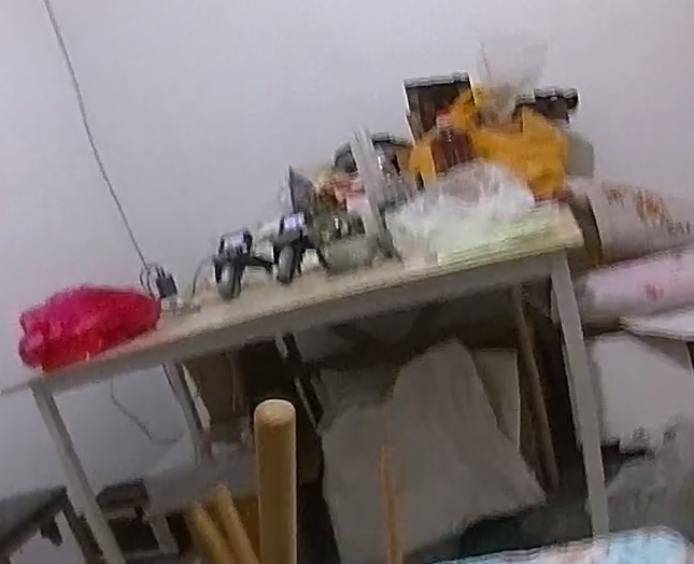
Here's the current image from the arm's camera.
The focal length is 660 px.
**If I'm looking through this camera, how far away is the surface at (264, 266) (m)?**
1.72

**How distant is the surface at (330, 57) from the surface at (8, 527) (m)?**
1.85

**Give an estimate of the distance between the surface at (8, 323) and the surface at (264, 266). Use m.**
0.91

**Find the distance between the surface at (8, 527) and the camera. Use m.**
1.33

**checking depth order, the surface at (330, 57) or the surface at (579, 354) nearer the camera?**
surface at (579, 354)

